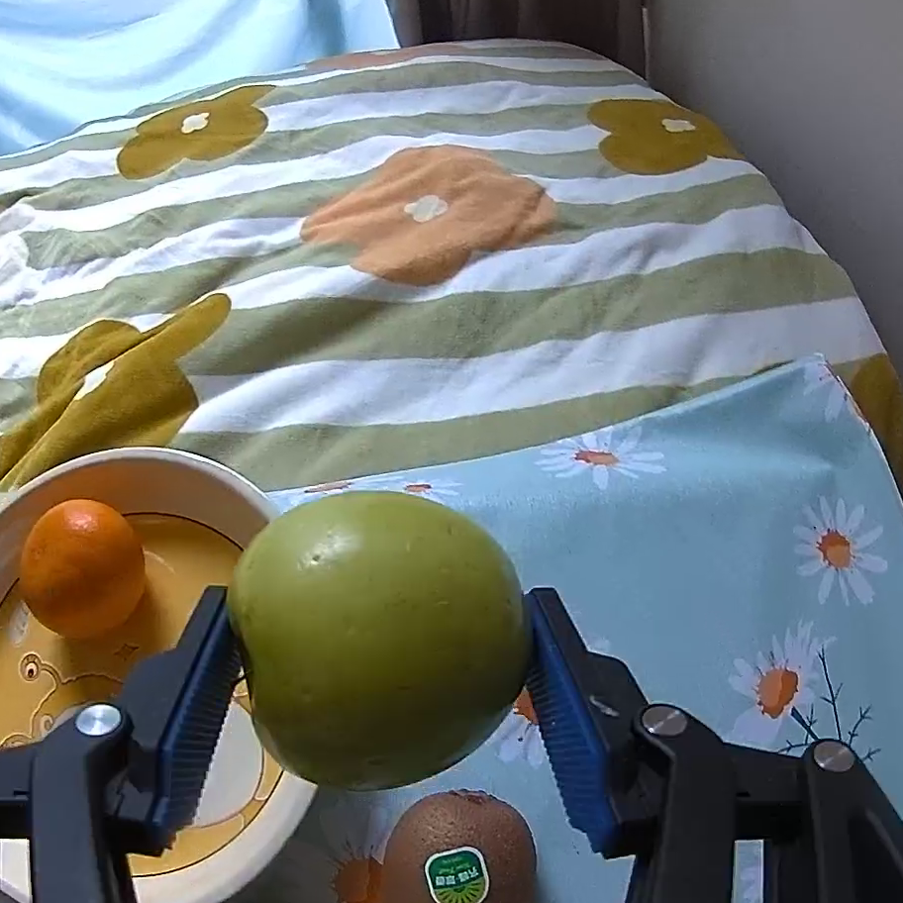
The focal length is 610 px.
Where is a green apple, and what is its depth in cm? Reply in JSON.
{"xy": [376, 611], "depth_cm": 9.2}
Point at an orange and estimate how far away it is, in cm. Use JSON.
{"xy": [79, 575], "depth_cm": 21.0}
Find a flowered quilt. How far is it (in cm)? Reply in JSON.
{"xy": [327, 271], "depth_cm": 60.7}
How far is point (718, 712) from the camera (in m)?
0.193
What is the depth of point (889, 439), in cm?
41.5
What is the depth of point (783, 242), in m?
0.519
